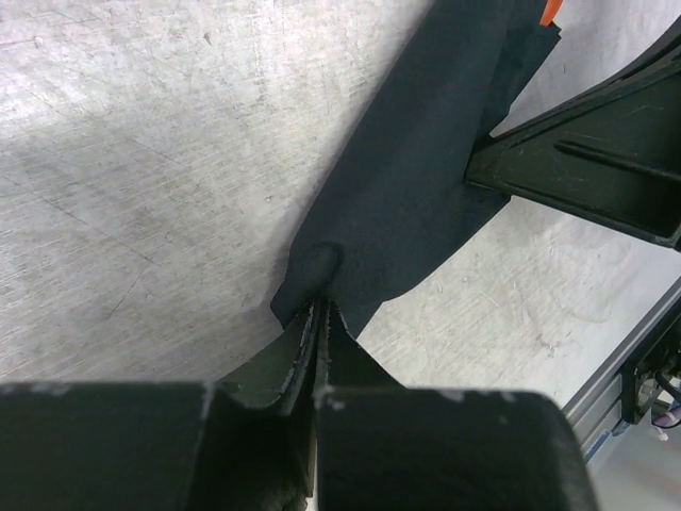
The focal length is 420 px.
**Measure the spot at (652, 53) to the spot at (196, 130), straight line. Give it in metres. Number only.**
0.172

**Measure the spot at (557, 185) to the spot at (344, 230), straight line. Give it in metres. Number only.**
0.089

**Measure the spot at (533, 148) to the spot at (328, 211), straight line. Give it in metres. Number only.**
0.088

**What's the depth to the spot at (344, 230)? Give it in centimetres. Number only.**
15.0

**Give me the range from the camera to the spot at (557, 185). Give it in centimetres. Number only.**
16.6

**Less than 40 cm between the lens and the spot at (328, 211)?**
Yes

